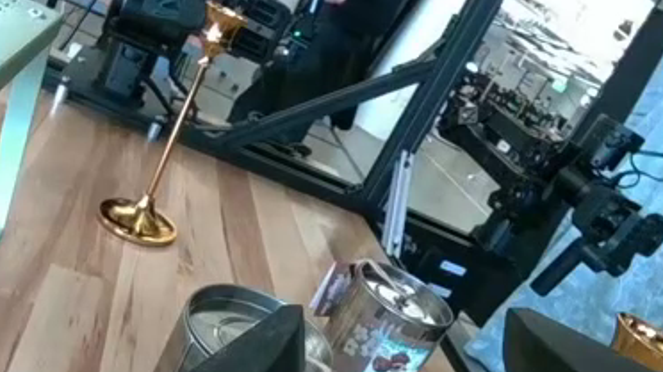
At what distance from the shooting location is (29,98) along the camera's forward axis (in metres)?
0.372

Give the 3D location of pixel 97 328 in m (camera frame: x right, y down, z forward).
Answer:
(-0.141, 0.086, 0.344)

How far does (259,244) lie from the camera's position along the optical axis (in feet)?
1.814

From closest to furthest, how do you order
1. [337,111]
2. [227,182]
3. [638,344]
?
[638,344] < [227,182] < [337,111]

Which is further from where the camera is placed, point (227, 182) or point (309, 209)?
point (309, 209)

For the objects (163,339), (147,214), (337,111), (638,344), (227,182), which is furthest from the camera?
(337,111)

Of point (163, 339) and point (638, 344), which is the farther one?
point (163, 339)

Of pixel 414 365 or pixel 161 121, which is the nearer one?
pixel 414 365

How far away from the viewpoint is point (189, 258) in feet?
1.535

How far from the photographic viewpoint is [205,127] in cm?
74.7

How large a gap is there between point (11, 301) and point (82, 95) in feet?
1.228

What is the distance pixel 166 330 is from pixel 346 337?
0.394ft

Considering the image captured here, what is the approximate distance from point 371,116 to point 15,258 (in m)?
0.578

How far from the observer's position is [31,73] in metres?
0.363

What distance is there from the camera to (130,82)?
27.41 inches

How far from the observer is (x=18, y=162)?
38.8 cm

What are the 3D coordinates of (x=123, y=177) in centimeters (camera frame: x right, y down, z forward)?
(-19.0, -0.7, 53.8)

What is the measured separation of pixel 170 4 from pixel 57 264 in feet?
0.842

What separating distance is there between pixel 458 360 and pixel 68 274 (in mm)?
358

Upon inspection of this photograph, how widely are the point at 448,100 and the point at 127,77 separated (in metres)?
0.423

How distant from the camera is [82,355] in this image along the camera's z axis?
0.319m

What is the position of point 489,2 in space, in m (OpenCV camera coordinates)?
(0.200, -0.231, 0.747)

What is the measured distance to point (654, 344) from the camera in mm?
188
